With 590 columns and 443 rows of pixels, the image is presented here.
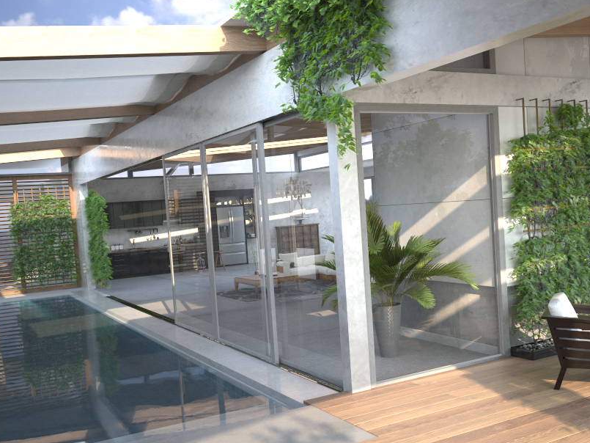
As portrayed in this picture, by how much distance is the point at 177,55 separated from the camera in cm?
664

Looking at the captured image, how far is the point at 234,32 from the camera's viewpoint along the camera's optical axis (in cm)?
681

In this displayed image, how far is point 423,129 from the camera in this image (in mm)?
6405

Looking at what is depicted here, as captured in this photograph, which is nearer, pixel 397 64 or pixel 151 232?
pixel 397 64

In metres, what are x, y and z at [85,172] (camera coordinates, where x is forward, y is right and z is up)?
(16.07, -5.15, 1.20)

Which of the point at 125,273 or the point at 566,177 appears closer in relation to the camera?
the point at 566,177

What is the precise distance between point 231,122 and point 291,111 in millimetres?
1757

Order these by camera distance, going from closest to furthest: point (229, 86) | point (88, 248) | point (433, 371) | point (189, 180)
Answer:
point (433, 371) < point (229, 86) < point (189, 180) < point (88, 248)

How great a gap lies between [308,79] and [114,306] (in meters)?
8.81

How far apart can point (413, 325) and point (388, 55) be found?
8.74 ft

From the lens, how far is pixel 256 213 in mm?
7502

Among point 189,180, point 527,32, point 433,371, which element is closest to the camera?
point 527,32

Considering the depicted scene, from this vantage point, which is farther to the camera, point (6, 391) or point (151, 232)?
point (151, 232)

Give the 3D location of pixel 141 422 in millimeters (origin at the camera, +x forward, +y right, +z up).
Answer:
(5756, -1374, -1796)

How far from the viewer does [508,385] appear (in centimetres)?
582

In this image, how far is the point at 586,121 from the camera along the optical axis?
7171 millimetres

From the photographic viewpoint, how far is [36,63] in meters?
6.72

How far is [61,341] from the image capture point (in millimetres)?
10053

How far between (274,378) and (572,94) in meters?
4.58

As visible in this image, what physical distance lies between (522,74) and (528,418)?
380 cm

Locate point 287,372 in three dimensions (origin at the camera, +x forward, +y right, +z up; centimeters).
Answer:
(693, -8, -163)

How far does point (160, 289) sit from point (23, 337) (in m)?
5.31

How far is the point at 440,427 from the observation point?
485cm
